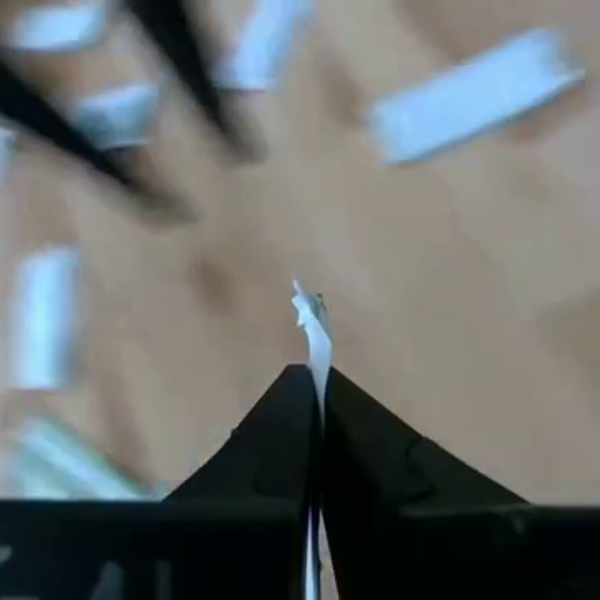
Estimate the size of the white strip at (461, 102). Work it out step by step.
Physical size ≈ 9.3 cm
Endpoints: (378, 142), (565, 53)
Size in the image = √((565 − 378)² + (142 − 53)²) = 207 px
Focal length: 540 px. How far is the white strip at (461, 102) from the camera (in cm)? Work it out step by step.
Distance = focal length × physical size / size in the image = 540 × 9.3 / 207 = 24.3 cm
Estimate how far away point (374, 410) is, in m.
0.085
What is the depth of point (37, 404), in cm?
29.1
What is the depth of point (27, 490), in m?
0.274
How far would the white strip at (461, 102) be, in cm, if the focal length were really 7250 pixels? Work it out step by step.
Distance = focal length × physical size / size in the image = 7250 × 9.3 / 207 = 325.7 cm
